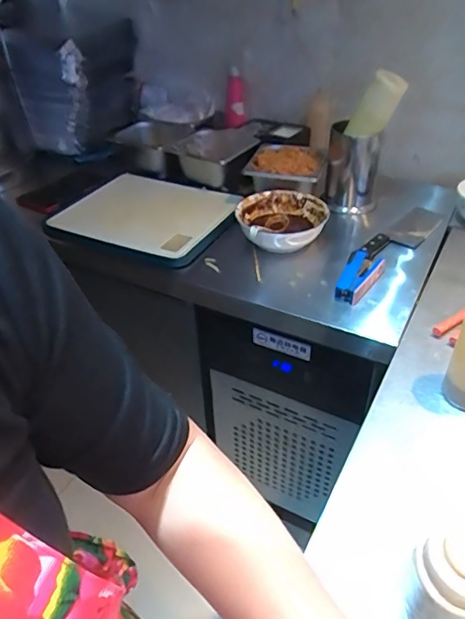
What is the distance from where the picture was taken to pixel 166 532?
13.59 inches

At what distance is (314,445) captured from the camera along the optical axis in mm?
993

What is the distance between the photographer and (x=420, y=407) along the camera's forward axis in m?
0.655

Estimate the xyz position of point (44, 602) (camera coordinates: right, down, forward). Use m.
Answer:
(-0.074, 0.116, 0.195)

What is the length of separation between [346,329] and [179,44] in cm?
88.5

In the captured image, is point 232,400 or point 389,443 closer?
point 389,443

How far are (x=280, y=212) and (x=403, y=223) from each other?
0.246 metres

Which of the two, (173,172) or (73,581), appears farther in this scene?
(173,172)

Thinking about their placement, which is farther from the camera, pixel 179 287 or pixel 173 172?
pixel 173 172

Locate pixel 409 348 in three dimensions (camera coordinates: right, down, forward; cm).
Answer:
(26.7, 5.8, 74.2)

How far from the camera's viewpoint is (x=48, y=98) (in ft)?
3.971

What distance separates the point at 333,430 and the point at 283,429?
0.374 ft

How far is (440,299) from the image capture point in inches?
33.34

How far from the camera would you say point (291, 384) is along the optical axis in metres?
0.925

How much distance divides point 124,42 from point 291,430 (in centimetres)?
106.3

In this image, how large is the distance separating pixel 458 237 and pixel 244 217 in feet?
1.429

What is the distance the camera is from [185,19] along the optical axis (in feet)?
3.844

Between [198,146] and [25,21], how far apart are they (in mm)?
715

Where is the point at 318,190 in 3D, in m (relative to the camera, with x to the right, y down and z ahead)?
(0.186, -0.257, 1.061)

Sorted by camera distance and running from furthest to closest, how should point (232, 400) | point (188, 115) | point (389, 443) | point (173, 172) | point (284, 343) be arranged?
point (188, 115) > point (173, 172) > point (232, 400) > point (284, 343) > point (389, 443)

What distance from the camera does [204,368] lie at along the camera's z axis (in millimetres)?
1016

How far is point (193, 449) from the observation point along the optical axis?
368 mm

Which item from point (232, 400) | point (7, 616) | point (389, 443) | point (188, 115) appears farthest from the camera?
point (188, 115)
